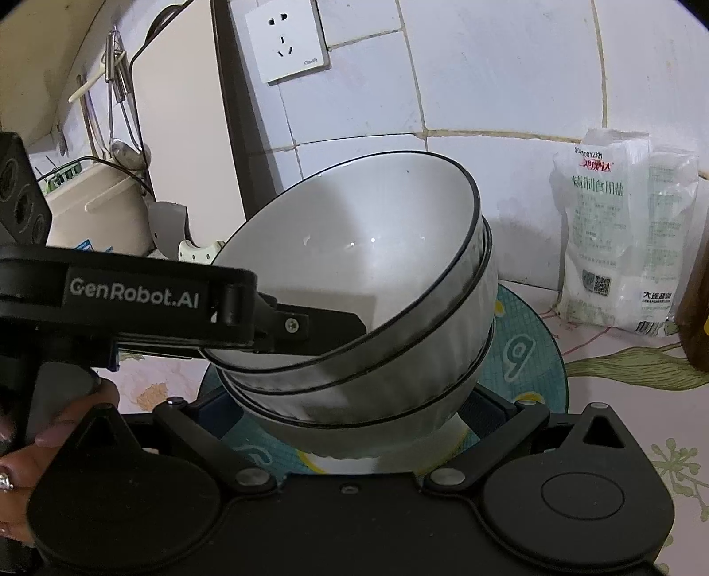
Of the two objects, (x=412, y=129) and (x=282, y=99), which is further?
(x=282, y=99)

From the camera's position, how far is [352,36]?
21.4 centimetres

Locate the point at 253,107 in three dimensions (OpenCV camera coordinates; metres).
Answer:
(-0.111, -0.229, 0.317)

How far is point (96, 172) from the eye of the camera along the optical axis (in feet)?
1.320

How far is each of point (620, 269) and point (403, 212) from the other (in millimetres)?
160

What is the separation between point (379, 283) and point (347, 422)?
84 mm

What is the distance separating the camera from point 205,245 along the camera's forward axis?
0.433 meters

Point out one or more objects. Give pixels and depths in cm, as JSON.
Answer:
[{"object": "cutting board", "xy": [186, 132], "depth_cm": 34.7}, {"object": "wall socket", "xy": [288, 40], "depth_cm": 23.5}, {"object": "salt bag", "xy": [621, 231], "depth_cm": 15.9}]

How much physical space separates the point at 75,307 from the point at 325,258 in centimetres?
12.0

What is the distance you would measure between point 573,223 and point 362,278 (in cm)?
15.8

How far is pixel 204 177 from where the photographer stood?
366 mm

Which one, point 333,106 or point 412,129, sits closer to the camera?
point 412,129

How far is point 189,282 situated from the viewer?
2.59 inches

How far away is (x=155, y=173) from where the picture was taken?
443mm

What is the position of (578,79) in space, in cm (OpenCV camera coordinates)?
(15.9, -15.9, 14.6)

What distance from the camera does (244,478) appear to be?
5.6 cm

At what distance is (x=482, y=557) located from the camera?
1.44 inches

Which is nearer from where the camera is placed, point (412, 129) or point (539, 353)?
point (539, 353)
